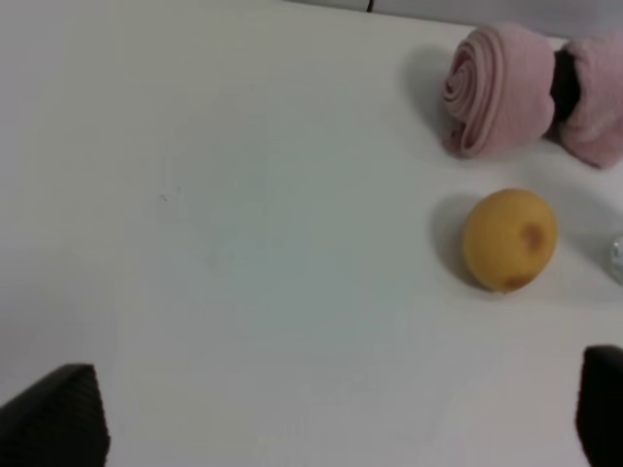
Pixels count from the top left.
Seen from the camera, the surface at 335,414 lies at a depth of 35.8 centimeters.
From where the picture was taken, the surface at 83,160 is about 41.1 centimeters away.
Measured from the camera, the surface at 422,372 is 38.3 centimeters away.
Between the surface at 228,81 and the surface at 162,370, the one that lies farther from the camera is the surface at 228,81.
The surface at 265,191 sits 42.8 centimeters from the camera.
